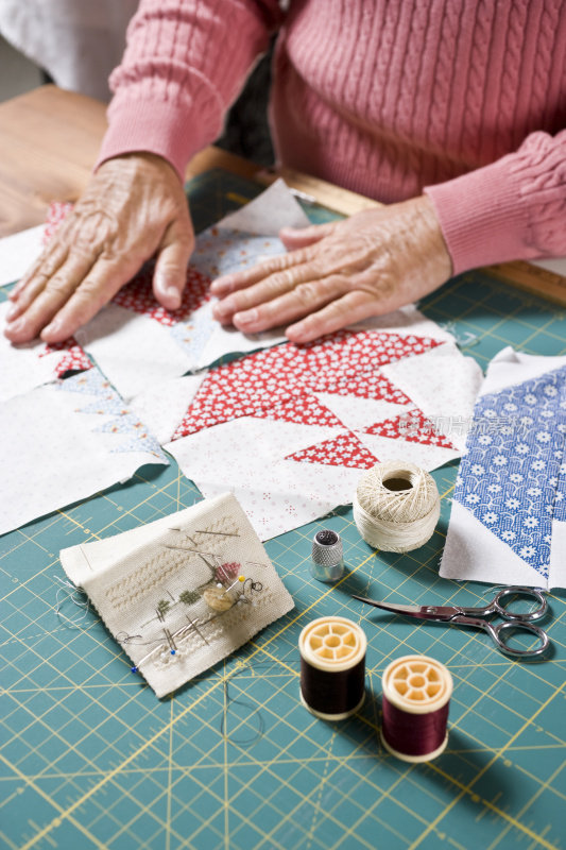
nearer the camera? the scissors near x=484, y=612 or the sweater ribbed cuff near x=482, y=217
That would be the scissors.

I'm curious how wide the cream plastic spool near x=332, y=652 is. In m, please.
About 0.031 metres, judging by the image.

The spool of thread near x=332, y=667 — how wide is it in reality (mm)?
Maybe 31 millimetres.

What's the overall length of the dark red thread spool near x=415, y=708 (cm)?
Roughly 5.0 centimetres at its longest.

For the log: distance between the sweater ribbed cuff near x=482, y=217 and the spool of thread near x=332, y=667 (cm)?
Just about 39.4 centimetres.

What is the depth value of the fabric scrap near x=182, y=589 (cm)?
The camera is 68.8 centimetres from the fabric scrap near x=182, y=589.

